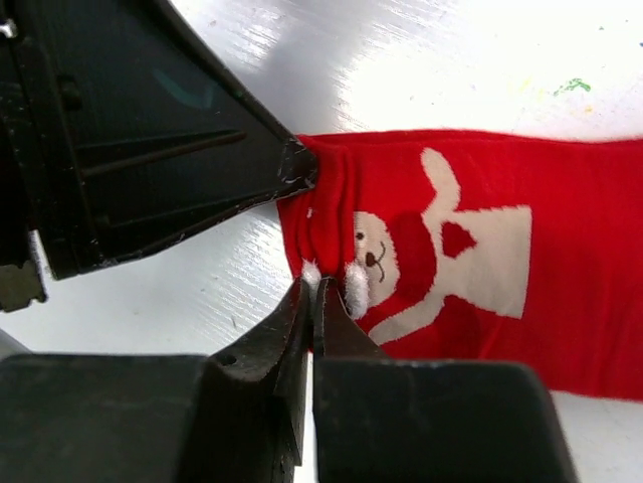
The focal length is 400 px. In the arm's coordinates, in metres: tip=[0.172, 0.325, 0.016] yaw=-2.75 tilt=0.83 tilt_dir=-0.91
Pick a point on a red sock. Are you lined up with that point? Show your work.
Red sock: pixel (489, 246)
Spot straight below the gripper: (315, 288)
Gap right in the image ≈ 0.061 m
Gap up in the image ≈ 0.018 m
Image right, in the arm's axes = (cos(yaw), sin(yaw)) = (cos(-2.75), sin(-2.75)) = (-0.924, -0.382)
Image up, in the arm's axes = (-sin(yaw), cos(yaw)) = (0.382, -0.924)
Move = gap right · image right + gap up · image up = 0.061 · (-0.924, -0.382) + 0.018 · (0.382, -0.924) = (-0.049, -0.040) m
Goal = tip + move = (0.172, 0.325) + (-0.049, -0.040) = (0.123, 0.285) m
Distance to move = √((-0.049)² + (-0.040)²) = 0.063 m
Lined up (within 0.02 m)? 0.063 ≥ 0.02, so no
